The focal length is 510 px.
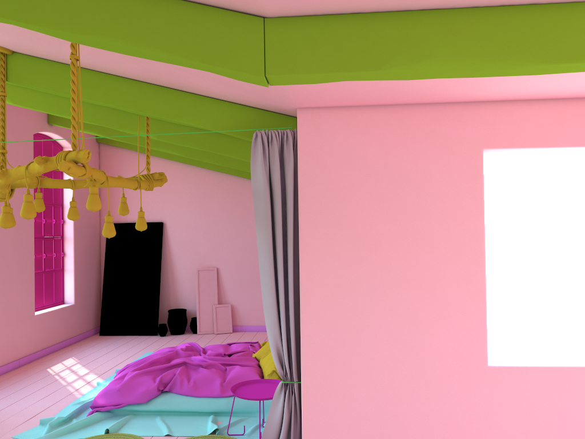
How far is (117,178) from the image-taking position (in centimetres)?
417

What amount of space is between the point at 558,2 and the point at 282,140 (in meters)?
2.28

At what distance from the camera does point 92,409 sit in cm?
559

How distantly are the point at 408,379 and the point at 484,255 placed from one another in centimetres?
111

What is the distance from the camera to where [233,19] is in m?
2.30

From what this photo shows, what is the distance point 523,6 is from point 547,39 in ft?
0.58

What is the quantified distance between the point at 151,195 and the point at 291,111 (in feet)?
22.1

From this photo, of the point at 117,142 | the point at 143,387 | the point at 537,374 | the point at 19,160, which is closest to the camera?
the point at 537,374

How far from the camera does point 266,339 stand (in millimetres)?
9311

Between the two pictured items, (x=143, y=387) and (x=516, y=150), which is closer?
(x=516, y=150)

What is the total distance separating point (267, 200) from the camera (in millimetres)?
4049

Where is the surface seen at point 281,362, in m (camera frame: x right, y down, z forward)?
(-0.09, 1.11, 4.12)

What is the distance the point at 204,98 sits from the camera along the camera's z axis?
14.3ft

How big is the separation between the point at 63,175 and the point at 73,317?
8.54 feet

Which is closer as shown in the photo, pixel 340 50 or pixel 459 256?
pixel 340 50

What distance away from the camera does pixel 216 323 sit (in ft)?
32.4

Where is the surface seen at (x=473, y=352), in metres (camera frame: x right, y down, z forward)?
(1.37, 0.96, 3.84)

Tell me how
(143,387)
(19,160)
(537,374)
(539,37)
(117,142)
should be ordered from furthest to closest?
(117,142), (19,160), (143,387), (537,374), (539,37)

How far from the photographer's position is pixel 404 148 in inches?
153

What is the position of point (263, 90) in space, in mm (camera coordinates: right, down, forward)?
(-209, -976, 3670)

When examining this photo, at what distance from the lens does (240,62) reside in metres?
2.29

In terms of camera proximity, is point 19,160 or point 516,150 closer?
point 516,150

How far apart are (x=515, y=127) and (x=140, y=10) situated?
283 centimetres
